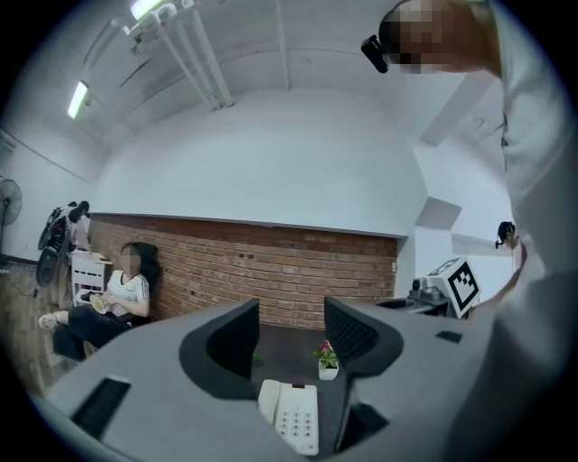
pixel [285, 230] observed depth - 94 cm
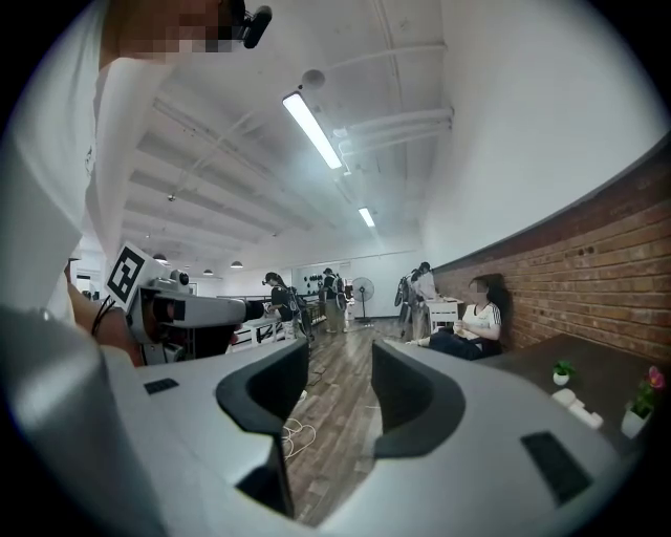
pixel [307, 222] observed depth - 482 cm
